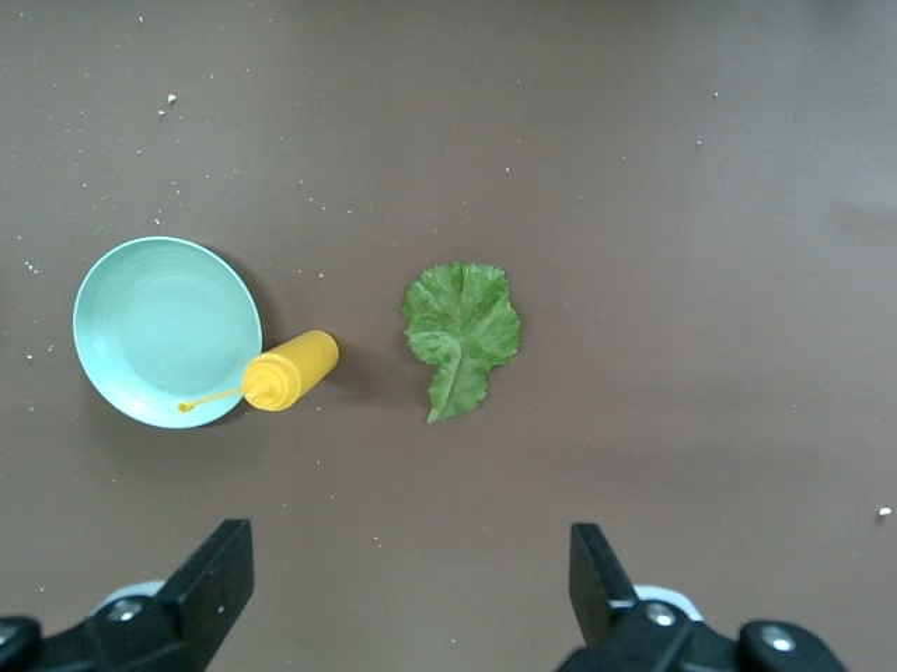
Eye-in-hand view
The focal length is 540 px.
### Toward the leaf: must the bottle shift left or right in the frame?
right

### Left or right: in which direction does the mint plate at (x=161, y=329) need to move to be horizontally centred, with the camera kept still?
right

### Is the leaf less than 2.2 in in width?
no

